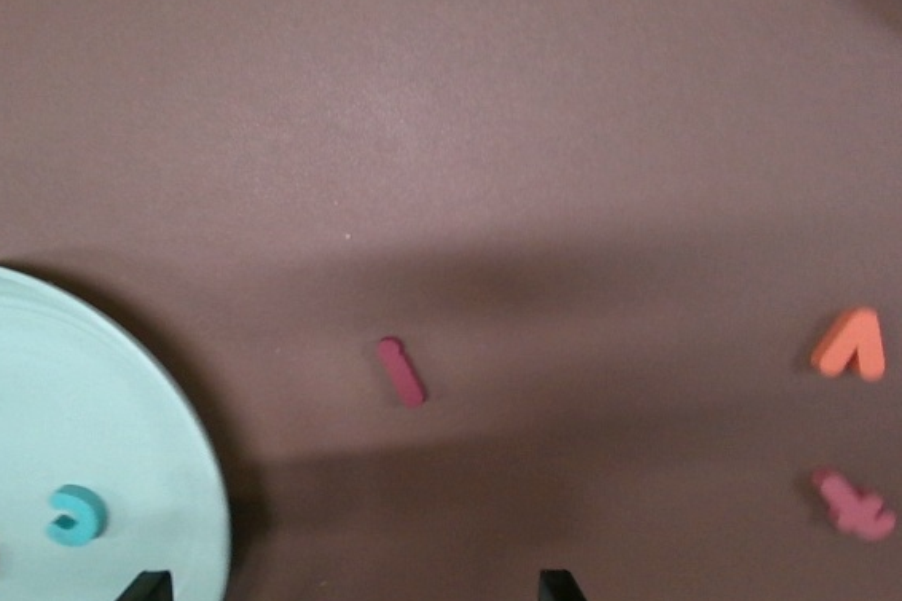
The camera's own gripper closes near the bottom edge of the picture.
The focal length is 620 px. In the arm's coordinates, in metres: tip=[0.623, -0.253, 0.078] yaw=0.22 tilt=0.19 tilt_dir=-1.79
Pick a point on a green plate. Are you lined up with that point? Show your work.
Green plate: at (18, 394)
Spot straight below the gripper: (387, 452)
Offset right in the image ≈ -0.147 m
Offset up in the image ≈ 0.026 m
Image right, in the arm's axes = (cos(yaw), sin(yaw)) = (cos(0.22), sin(0.22)) = (0.976, 0.218)
Image up, in the arm's axes = (-sin(yaw), cos(yaw)) = (-0.218, 0.976)
Move = offset right * image right + offset up * image up = -0.147 * (0.976, 0.218) + 0.026 * (-0.218, 0.976) = (-0.149, -0.007) m
New position = tip + move = (0.623, -0.253) + (-0.149, -0.007) = (0.474, -0.260) m
Length of the move = sqrt((-0.149)^2 + (-0.007)^2) = 0.149 m
Lined up (within 0.02 m)? 0.149 >= 0.02, so no
